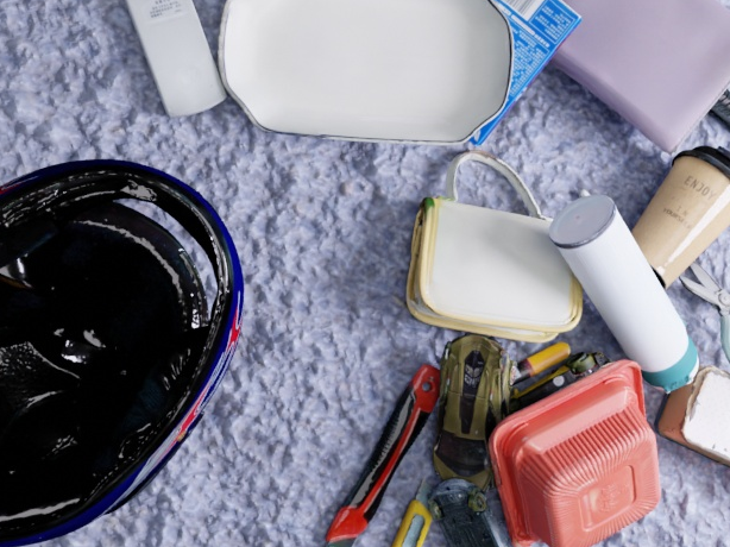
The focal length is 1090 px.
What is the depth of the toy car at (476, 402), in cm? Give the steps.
Edge pixels: (479, 335), (466, 481)
Physical size parallel to the image plane ≈ 13.7 cm
Size in pixels = √((479 − 466)² + (481 − 335)²) = 147 px
Depth = focal length × physical size / size in pixels = 1090 × 13.7 / 147 = 101.6 cm
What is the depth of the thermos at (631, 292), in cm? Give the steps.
Edge pixels: (571, 202), (688, 383)
Physical size parallel to the image plane ≈ 20.8 cm
Size in pixels = √((688 − 571)² + (383 − 202)²) = 216 px
Depth = focal length × physical size / size in pixels = 1090 × 20.8 / 216 = 105.0 cm
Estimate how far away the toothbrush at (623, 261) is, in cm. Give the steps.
Edge pixels: (575, 200), (664, 346)
Physical size parallel to the image plane ≈ 17.6 cm
Size in pixels = √((664 − 575)² + (346 − 200)²) = 171 px
Depth = focal length × physical size / size in pixels = 1090 × 17.6 / 171 = 112.2 cm
